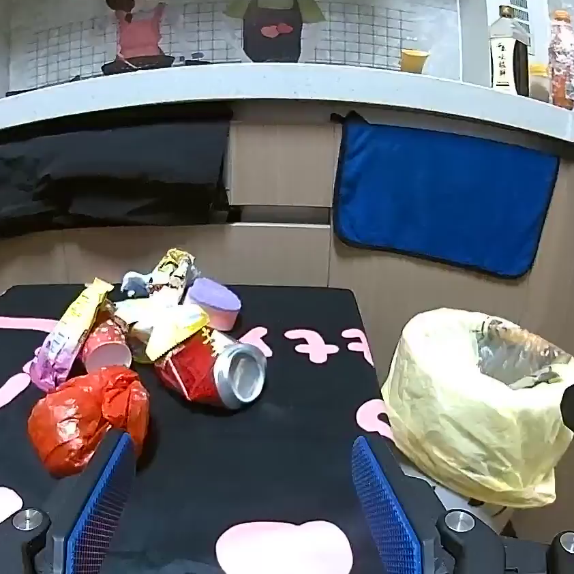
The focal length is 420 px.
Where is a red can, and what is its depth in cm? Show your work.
Pixel: (211, 368)
Endpoints: (169, 351), (261, 390)
Apparent size = √((261 - 169)² + (390 - 351)²) = 100 px
Real size ≈ 9.2 cm
Distance from the camera = focal length × real size / apparent size = 420 × 9.2 / 100 = 38.6 cm
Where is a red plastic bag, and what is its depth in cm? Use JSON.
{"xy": [71, 420], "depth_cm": 28.3}
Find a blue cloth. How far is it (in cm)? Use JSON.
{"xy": [469, 202], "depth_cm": 54.4}
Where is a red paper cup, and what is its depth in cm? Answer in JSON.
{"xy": [105, 346], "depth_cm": 39.6}
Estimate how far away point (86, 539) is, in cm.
7.7
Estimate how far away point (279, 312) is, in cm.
54.9
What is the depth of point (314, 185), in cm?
57.4
